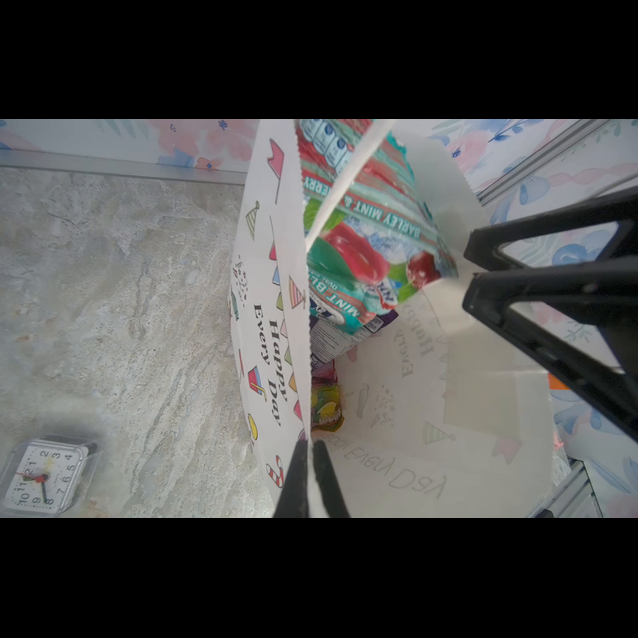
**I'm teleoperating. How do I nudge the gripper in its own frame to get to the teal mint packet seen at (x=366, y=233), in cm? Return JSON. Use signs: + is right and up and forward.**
{"right_cm": 2.8, "up_cm": 7.4, "forward_cm": 6.1}

